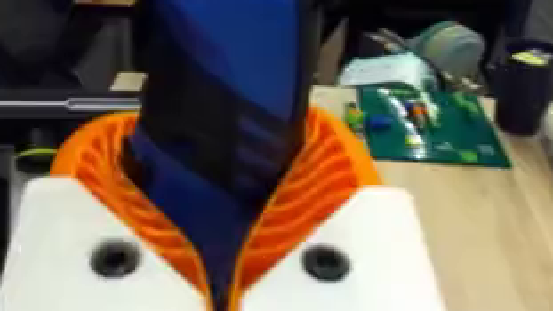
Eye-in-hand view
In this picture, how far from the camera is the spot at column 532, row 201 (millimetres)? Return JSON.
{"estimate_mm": 749}
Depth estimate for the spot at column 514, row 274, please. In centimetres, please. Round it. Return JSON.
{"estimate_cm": 65}
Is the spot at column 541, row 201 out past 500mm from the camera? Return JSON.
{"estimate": true}
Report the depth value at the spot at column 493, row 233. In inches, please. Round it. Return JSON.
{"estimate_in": 27}
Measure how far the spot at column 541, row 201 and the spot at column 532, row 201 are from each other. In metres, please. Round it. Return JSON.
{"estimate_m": 0.01}
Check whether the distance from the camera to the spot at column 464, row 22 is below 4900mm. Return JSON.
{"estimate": true}
